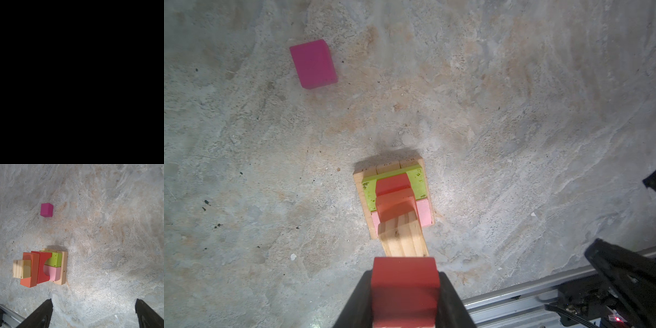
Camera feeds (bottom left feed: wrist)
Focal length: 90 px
<question>How far is it, along the gripper's heading, from the fingertips to the magenta cube at (x=46, y=209)? (in inches) Just the number.</question>
<answer>8.1</answer>
<question>Which way is the magenta cube at (x=46, y=209), left or right of the gripper jaws?</question>
<answer>left</answer>
